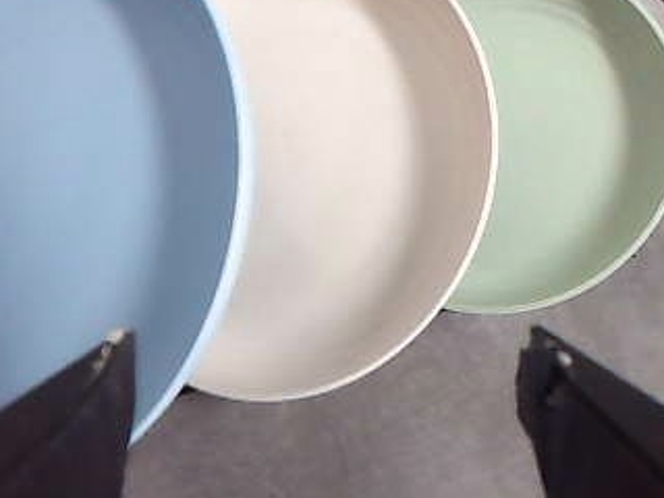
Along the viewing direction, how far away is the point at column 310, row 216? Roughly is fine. I'd estimate 40 centimeters.
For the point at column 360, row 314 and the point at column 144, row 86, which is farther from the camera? Farther: the point at column 360, row 314
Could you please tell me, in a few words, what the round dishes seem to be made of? Smooth matte plastic, it seems
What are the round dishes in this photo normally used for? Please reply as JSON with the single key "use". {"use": "serving or holding food"}
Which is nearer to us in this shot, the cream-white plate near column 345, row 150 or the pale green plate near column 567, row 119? I'd say the cream-white plate.
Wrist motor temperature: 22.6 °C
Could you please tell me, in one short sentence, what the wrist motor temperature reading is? The wrist motor temperature is 22.6 °C.
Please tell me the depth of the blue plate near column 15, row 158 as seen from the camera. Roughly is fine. 34 centimeters from the camera.
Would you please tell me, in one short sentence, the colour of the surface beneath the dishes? The surface beneath the dishes is grey.
